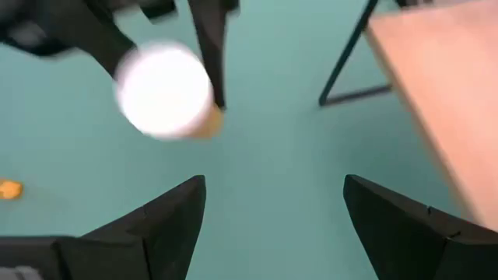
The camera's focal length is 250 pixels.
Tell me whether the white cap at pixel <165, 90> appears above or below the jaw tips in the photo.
Above
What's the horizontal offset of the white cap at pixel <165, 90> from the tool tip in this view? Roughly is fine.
Left 2 inches
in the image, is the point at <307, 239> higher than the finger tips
No
